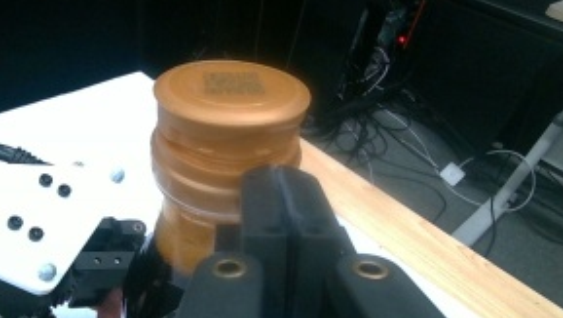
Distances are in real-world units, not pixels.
Going straight from the spot at pixel (306, 293) to the spot at pixel (145, 201) covers 0.35 metres.
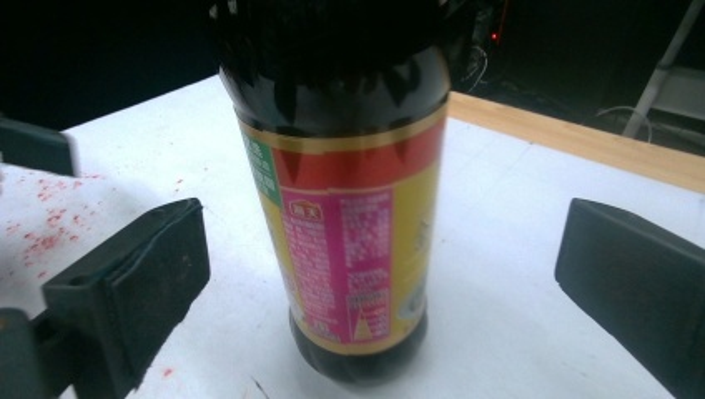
Going straight from the spot at pixel (597, 123) to the spot at pixel (576, 334) covers 1.62 metres.
